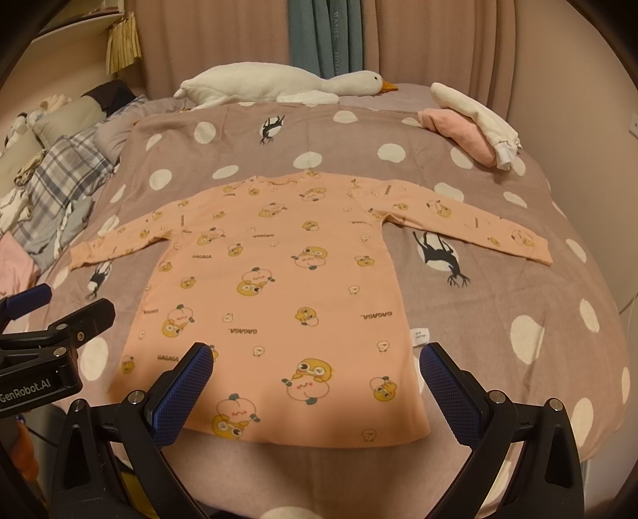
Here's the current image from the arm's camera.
Operator: what depth is point 295,426 at
Measure in m.
Robot: 0.192
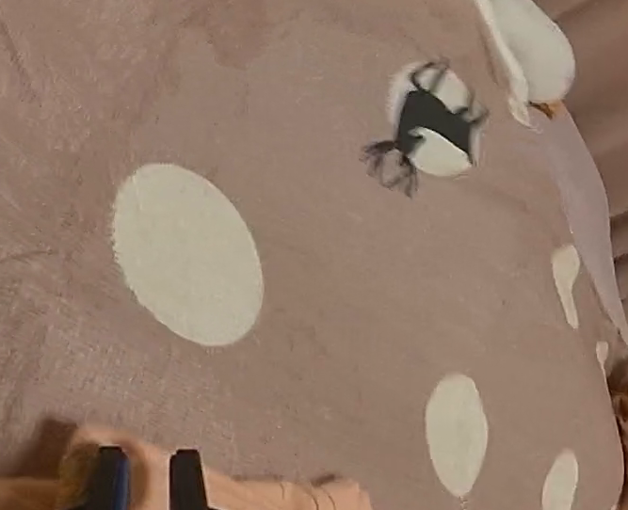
Operator: what depth is point 462,23 at
Measure in m.
Robot: 0.320
